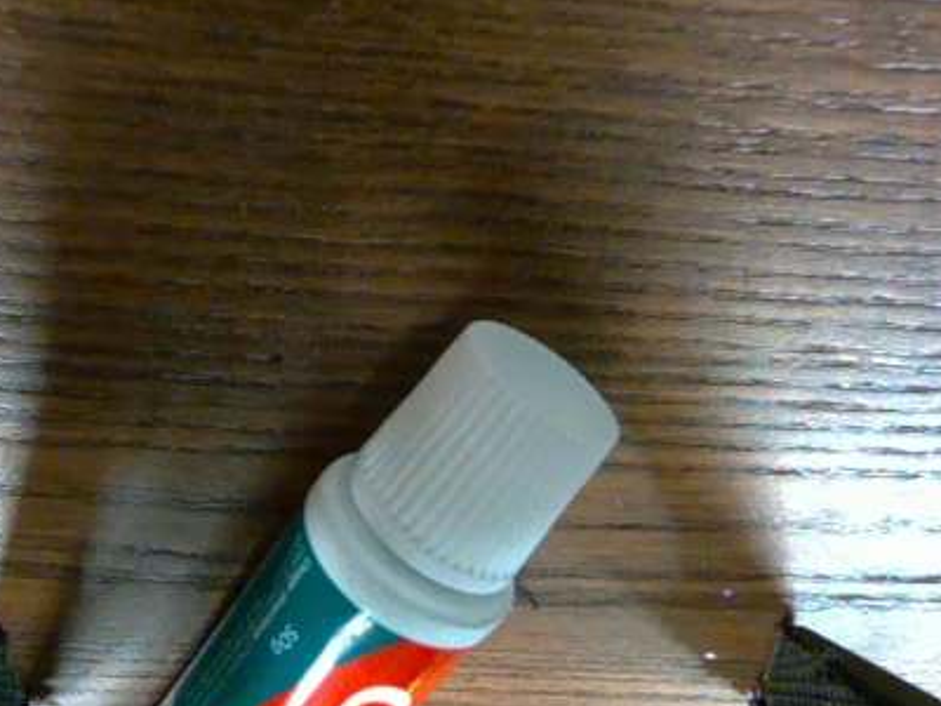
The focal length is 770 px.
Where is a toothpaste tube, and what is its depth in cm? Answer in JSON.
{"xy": [379, 591], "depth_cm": 6.6}
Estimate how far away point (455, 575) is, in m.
0.067
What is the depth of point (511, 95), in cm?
6.6
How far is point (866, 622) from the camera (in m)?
0.094
